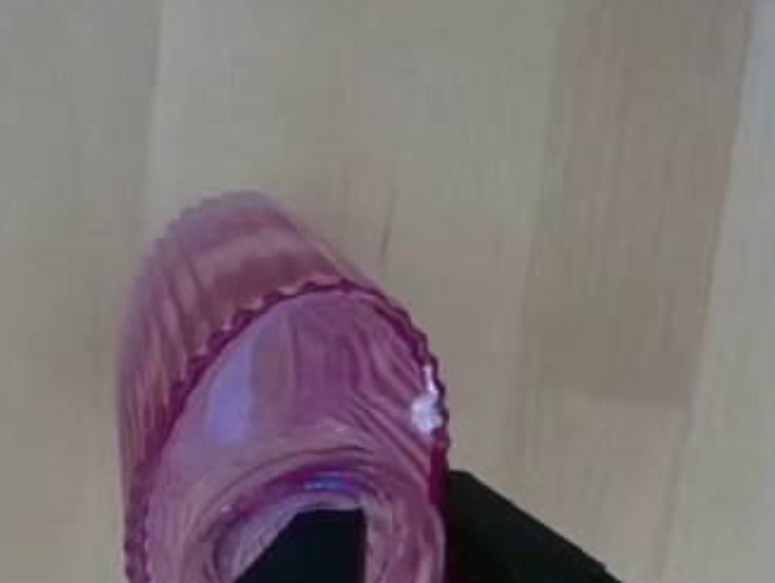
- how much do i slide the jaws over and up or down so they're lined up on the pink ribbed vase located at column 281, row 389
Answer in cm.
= left 1.6; up 1.6
